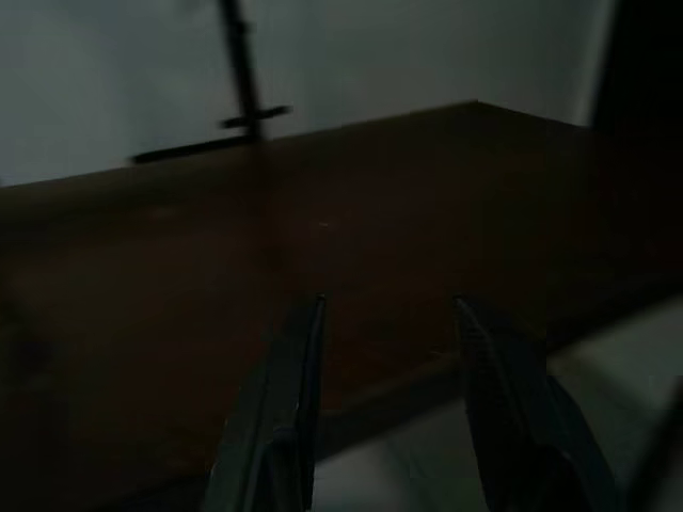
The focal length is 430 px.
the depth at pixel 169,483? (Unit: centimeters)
23.3 centimeters

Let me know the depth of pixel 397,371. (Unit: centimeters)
29.0 centimeters

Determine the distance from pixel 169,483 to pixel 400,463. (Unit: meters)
0.786 meters

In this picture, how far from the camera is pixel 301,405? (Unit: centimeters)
7.2 centimeters

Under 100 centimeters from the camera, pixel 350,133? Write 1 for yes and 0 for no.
1

